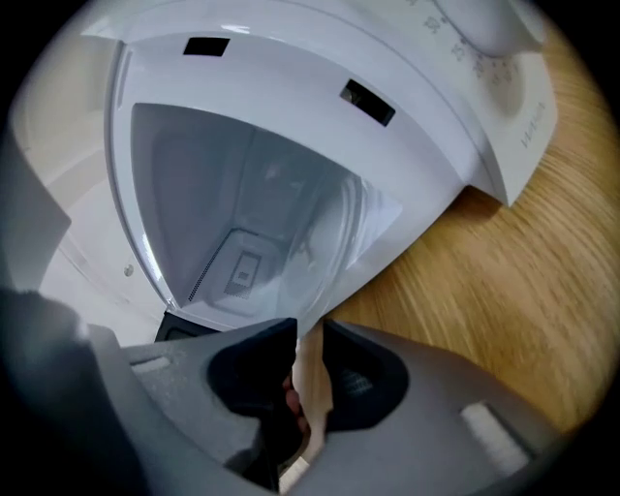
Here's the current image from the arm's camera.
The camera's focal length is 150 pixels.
[request] Pixel x=237, y=318 is how far from the camera? Reply in plain English.
[reply] In this image, the depth of pixel x=237, y=318 is roughly 0.242 m.
[request] Estimate how far from the lens pixel x=413, y=322 is. Reply in plain English.
[reply] Pixel x=413, y=322 has a depth from the camera of 0.092 m.
[request] Looking from the camera, how much further away is pixel x=226, y=189 than pixel x=427, y=313? Reply in plain English.
[reply] Pixel x=226, y=189 sits deeper in the scene than pixel x=427, y=313, by 0.197 m.
